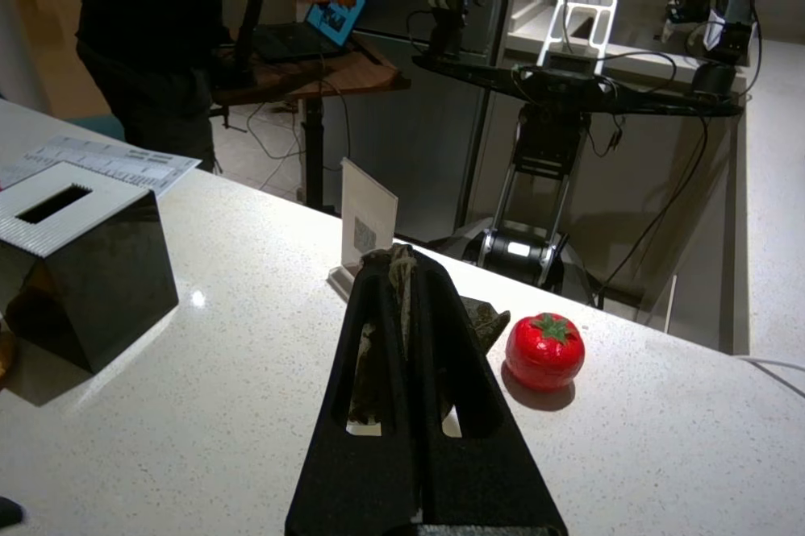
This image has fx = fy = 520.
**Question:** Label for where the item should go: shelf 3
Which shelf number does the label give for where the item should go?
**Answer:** Shelf 3

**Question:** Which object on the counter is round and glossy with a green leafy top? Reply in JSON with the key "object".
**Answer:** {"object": "tomato"}

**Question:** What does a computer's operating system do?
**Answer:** It manages the computer's hardware and lets other programs run on it.

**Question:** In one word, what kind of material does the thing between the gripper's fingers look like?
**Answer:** Cloth

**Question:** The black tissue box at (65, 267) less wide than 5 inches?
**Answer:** no

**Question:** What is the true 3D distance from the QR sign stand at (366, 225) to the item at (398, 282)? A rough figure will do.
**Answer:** 19 inches

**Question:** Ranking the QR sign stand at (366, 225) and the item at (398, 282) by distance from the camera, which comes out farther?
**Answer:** the QR sign stand

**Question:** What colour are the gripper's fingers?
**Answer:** Black

